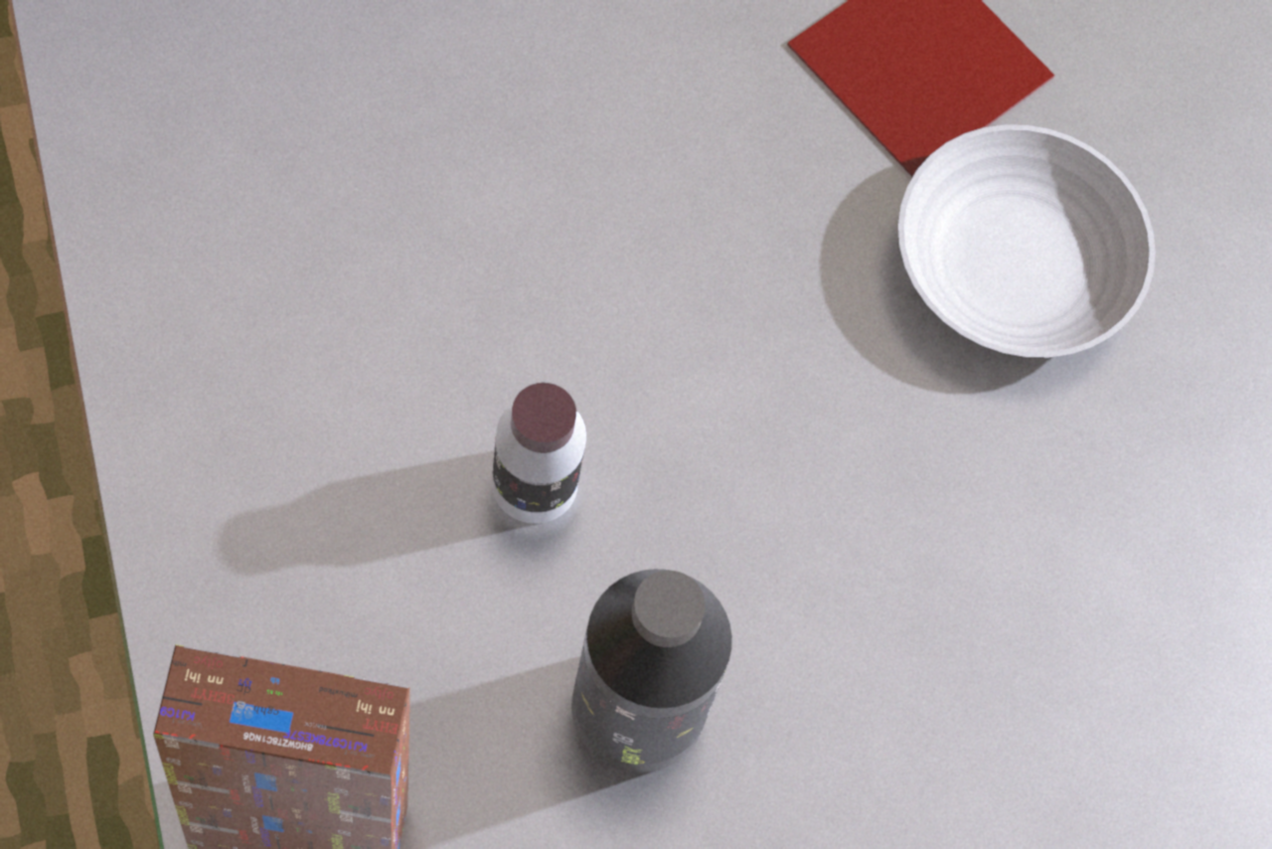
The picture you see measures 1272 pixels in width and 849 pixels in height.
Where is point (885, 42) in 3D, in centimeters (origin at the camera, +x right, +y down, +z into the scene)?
(13.3, -20.4, 137.5)

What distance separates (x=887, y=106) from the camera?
53.53 inches

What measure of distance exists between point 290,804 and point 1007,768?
0.355 meters

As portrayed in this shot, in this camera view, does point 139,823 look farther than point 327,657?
Yes

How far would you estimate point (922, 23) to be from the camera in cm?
138.2

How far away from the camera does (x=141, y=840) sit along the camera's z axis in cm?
186.8

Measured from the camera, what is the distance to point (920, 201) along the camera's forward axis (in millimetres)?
1321

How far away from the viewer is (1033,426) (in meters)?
1.297

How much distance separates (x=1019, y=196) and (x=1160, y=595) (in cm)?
22.5

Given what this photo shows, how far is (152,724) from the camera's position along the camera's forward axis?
3.932 ft

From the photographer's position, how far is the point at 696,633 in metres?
1.100

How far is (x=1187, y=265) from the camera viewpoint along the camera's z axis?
1.341 metres

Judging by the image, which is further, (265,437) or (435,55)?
(435,55)

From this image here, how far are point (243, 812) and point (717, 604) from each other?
0.223 metres

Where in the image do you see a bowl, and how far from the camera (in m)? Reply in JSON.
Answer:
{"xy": [1027, 241], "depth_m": 1.334}

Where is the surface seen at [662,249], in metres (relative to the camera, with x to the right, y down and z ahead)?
(0.013, -0.090, 1.318)

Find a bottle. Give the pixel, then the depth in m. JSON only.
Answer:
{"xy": [538, 454], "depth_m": 1.188}

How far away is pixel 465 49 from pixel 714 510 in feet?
0.939

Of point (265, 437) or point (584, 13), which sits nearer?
point (265, 437)
